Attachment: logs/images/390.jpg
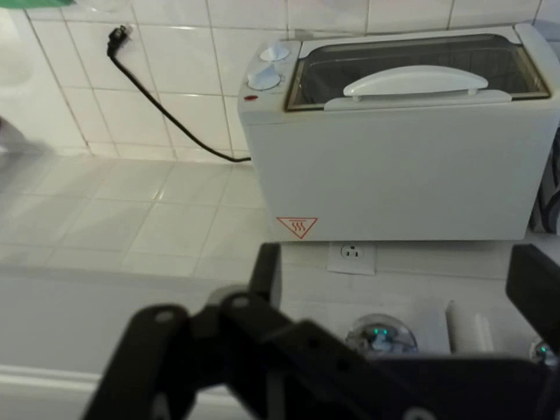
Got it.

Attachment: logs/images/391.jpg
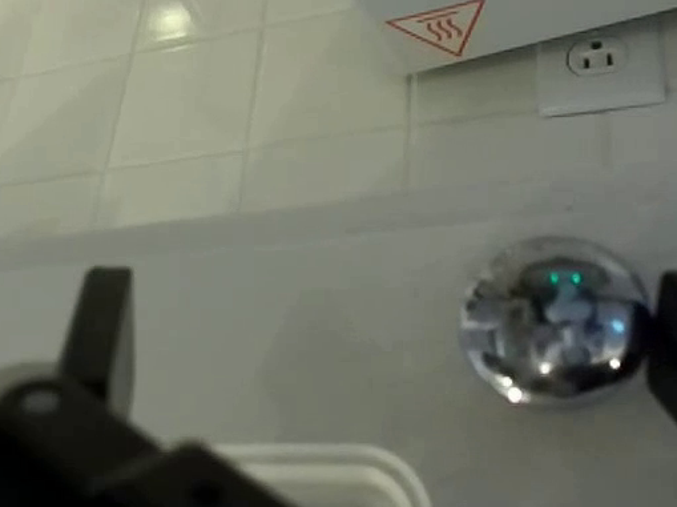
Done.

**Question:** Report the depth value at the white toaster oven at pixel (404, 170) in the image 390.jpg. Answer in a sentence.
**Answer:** I'd estimate 52.2 centimetres.

